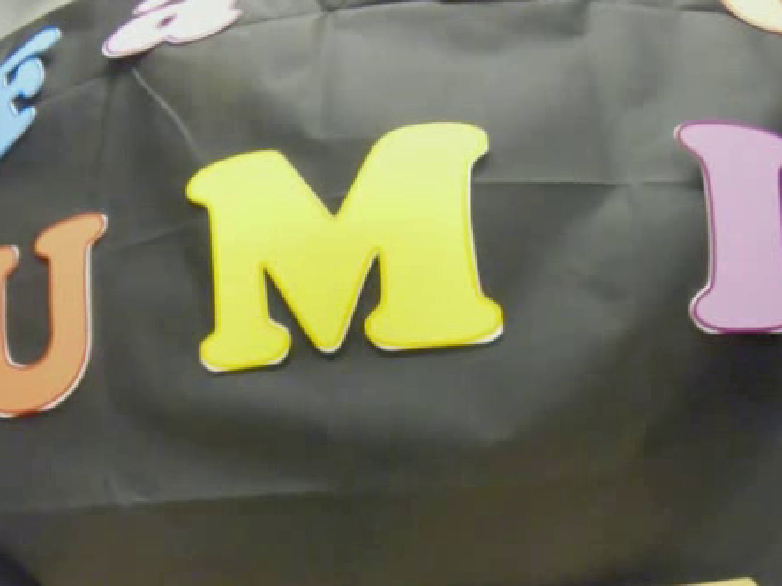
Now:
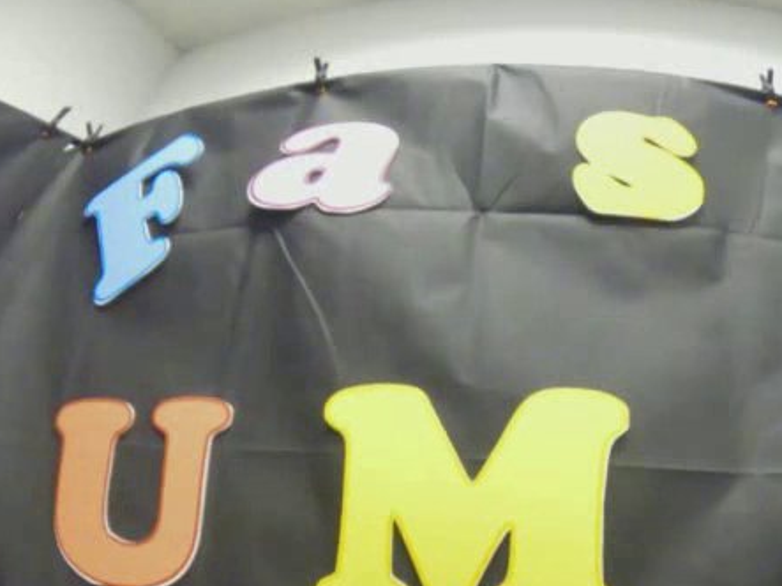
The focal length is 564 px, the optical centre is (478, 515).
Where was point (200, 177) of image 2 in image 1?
[59, 55]
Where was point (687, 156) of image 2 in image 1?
out of view
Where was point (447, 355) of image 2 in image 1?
[299, 119]
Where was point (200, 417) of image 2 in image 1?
[77, 233]
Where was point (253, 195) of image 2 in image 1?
[108, 50]
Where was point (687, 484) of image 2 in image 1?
[558, 196]
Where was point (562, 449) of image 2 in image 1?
[421, 174]
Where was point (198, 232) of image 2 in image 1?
[60, 93]
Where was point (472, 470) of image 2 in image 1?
[333, 207]
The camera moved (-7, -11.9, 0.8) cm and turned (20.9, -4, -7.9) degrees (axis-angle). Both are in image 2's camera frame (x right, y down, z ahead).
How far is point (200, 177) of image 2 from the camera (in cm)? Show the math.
Same point in image 1: (59, 55)
Lens distortion: too large to triangulate
Depth ≈ 66.8 cm
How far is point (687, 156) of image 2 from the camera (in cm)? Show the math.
Same point in image 1: out of view, so can't triangulate
Depth ≈ 64.4 cm
